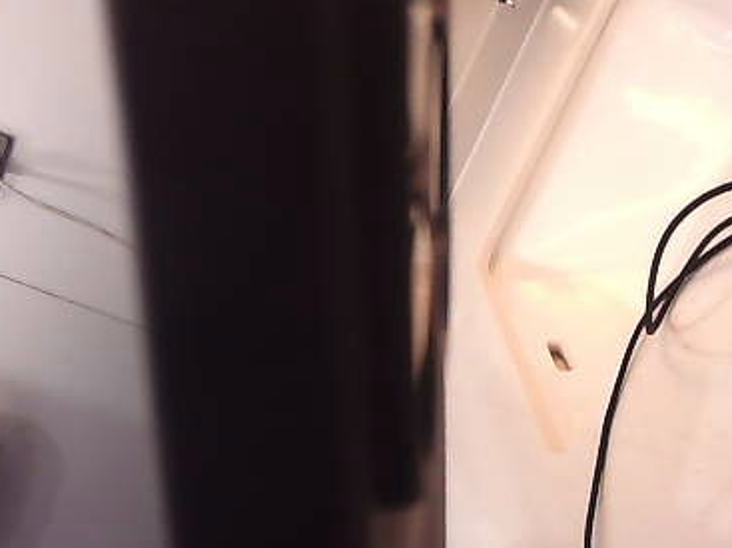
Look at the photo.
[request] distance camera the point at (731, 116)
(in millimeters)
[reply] 509
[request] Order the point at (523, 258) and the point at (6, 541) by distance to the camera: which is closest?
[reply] point at (523, 258)
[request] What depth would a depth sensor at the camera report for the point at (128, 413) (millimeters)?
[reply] 1235
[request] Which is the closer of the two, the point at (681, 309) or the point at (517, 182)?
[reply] point at (681, 309)
